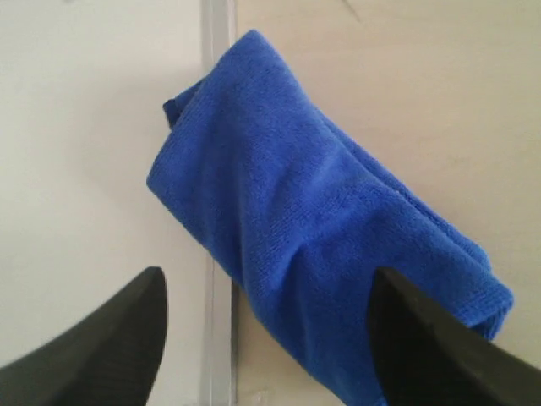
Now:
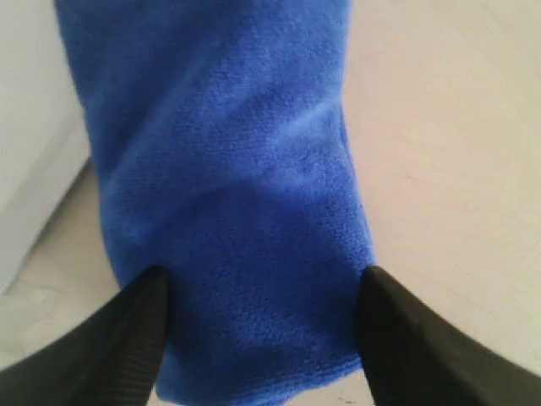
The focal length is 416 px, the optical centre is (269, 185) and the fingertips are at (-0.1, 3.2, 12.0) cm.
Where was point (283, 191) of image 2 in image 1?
[341, 225]
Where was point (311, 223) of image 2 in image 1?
[373, 235]
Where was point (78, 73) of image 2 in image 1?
[192, 229]
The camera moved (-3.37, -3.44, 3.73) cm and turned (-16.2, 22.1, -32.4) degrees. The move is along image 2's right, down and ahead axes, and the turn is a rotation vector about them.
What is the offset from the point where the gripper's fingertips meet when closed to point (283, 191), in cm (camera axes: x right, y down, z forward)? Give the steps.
In image 1: (341, 225)
Lens distortion: small
Without the rotation = (341, 225) rotated by (16.2, -22.1, 32.4) degrees = (186, 98)
Shift in x = 186 - 283 = -97 px
Pixels from centre = 186 - 269 = -83 px
Depth = (focal length * move right - pixels from centre * move ahead) / shift = (416 * (-3.37) - (-83) * 3.73) / (-97) = (-1401.92 - (-309.59)) / (-97) = -1092.33 / (-97) = 11.3 cm
Right of the camera = (x - centre x) * depth / focal length = (283 - 269) * 11.3 / 416 = 0.4 cm
Down from the camera = (y - centre y) * depth / focal length = (191 - 185) * 11.3 / 416 = 0.2 cm
From the fingertips = (right, down, depth) - fingertips = (0.4, 0.2, 11.3) - (-0.1, 3.2, 12.0) = (0.5, -3.0, -0.7) cm
Between the fingers? no
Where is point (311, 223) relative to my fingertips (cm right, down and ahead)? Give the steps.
In image 1: (373, 235)
Lens distortion: small
Without the rotation = (373, 235) rotated by (16.2, -22.1, 32.4) degrees = (208, 124)
Shift in x = 208 - 311 = -103 px
Pixels from centre = 208 - 269 = -61 px
Depth = (focal length * move right - pixels from centre * move ahead) / shift = (416 * (-3.37) - (-61) * 3.73) / (-103) = (-1401.92 - (-227.53)) / (-103) = -1174.39 / (-103) = 11.4 cm
Right of the camera = (x - centre x) * depth / focal length = (311 - 269) * 11.4 / 416 = 1.2 cm
Down from the camera = (y - centre y) * depth / focal length = (223 - 185) * 11.4 / 416 = 1.0 cm
From the fingertips = (right, down, depth) - fingertips = (1.2, 1.0, 11.4) - (-0.1, 3.2, 12.0) = (1.3, -2.2, -0.6) cm
Between the fingers? no
